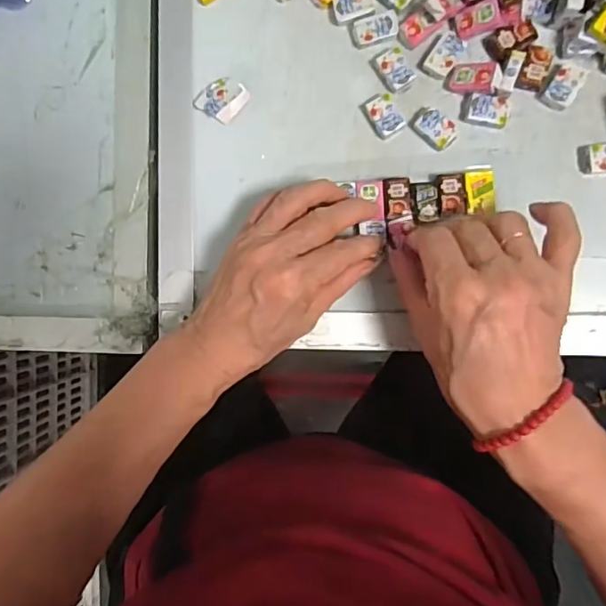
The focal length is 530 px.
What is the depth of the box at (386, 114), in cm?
34.5
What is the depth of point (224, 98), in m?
0.36
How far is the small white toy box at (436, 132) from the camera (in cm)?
34.0
